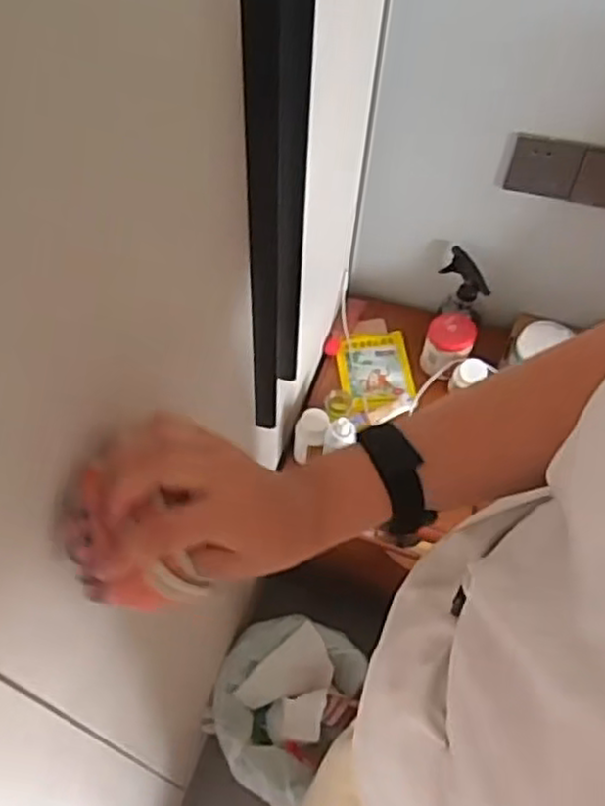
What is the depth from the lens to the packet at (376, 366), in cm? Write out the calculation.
Opposite edges: (352, 334), (370, 412)
Actual span across the view ≈ 12.9 cm
Span in pixels = √((370 − 352)² + (412 − 334)²) = 80 px
Focal length ≈ 700 px
Distance from the camera = focal length × actual span / span in pixels = 700 × 12.9 / 80 = 112.9 cm
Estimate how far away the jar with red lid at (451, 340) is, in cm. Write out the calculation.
Opposite edges: (438, 314), (438, 372)
Actual span across the view ≈ 8.9 cm
Span in pixels = 372 − 314 = 58 px
Distance from the camera = focal length × actual span / span in pixels = 700 × 8.9 / 58 = 107.4 cm
